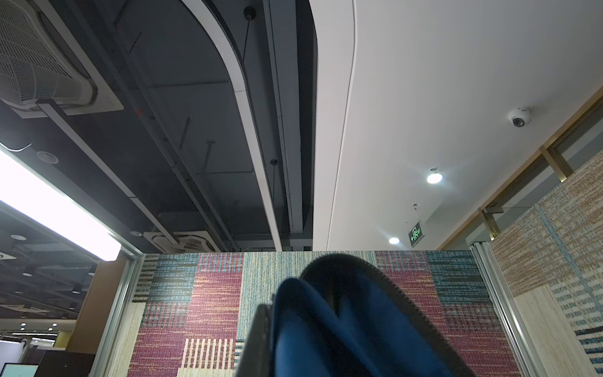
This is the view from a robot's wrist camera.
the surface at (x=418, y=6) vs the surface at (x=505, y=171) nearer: the surface at (x=418, y=6)
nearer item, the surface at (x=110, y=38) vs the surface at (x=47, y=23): the surface at (x=47, y=23)
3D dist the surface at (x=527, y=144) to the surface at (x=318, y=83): 1.7 m
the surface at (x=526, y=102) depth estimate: 1.8 m
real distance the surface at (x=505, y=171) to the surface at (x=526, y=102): 0.8 m
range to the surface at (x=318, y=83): 1.7 m
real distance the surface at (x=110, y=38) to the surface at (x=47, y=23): 0.3 m
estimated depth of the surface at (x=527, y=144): 2.2 m
